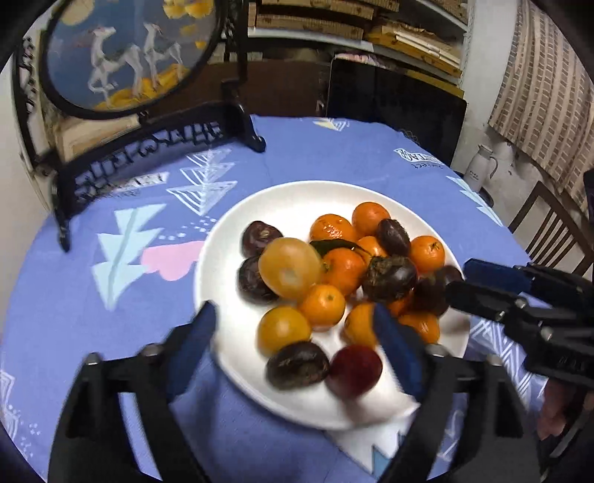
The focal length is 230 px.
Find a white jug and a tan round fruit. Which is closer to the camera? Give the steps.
White jug: pixel (481, 169), depth ≈ 95.8 cm
Tan round fruit: pixel (290, 268), depth ≈ 14.9 cm
Comparison: 14.9 < 95.8
Closer: tan round fruit
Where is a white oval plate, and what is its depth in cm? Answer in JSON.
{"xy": [297, 197], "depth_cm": 26.2}
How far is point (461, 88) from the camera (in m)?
0.973
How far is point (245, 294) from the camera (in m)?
0.178
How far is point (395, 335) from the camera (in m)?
0.083
